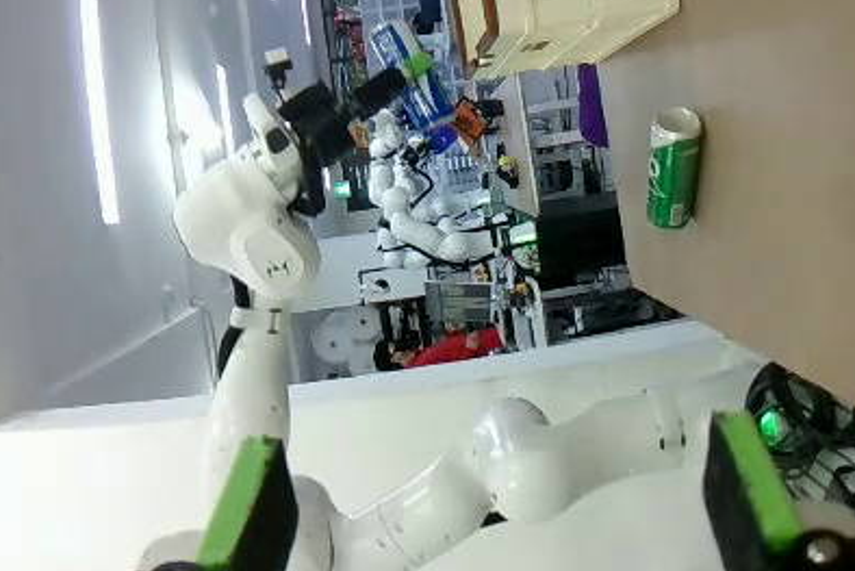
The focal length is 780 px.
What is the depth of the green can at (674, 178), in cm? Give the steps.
Actual size ~ 13.3 cm
Edges: (672, 229), (678, 110)
Size in the image = sqrt((678 - 672)**2 + (229 - 110)**2) = 119 px
Distance from the camera = focal length * actual size / size in the image = 780 * 13.3 / 119 = 87.2 cm
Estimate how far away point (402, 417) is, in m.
1.80
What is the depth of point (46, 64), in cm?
260.2
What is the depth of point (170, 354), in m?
3.27
